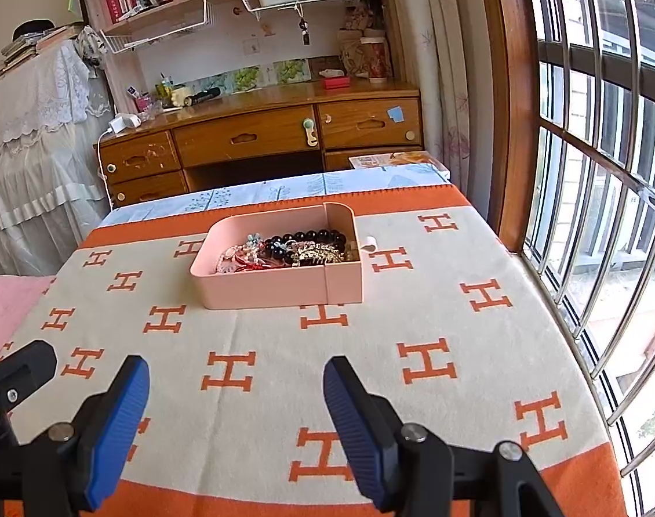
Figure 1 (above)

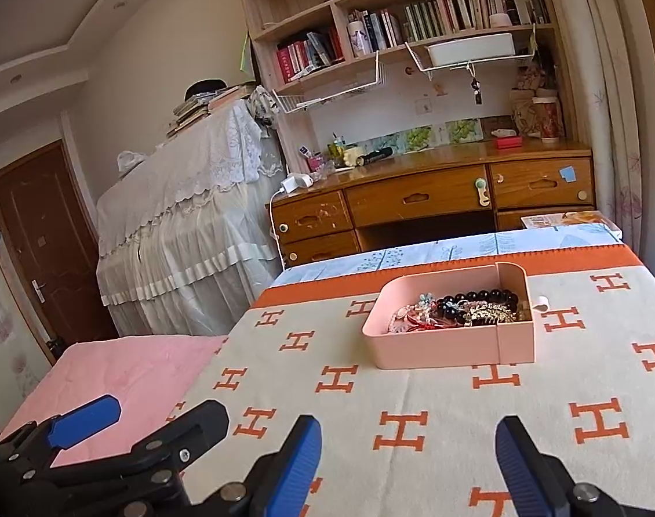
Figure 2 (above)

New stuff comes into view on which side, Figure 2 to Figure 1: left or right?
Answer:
Right.
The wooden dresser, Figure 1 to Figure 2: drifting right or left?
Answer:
Right.
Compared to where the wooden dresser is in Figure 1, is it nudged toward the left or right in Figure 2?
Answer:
Right.
